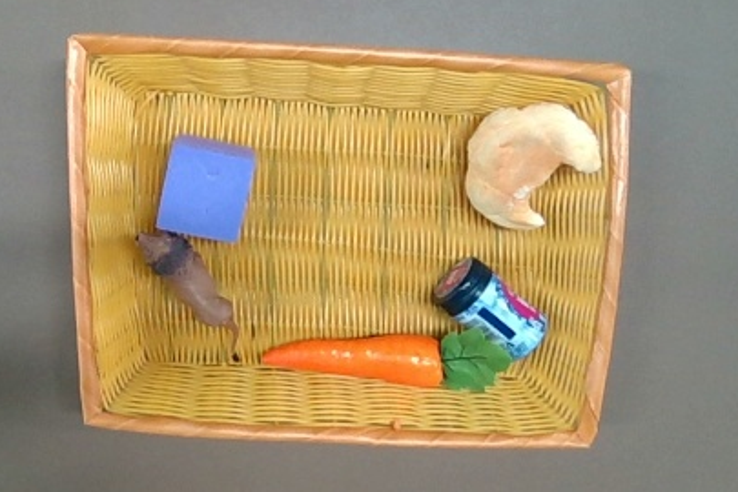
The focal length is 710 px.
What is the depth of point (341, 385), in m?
0.566
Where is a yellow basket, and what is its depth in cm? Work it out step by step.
Location: (359, 212)
Edges: (73, 231), (621, 259)
Size in the image = √((621 − 73)² + (259 − 231)²) = 549 px
True size ≈ 39.3 cm
Depth = focal length × true size / size in the image = 710 × 39.3 / 549 = 50.8 cm
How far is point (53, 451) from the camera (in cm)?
59.0
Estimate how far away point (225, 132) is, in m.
0.545
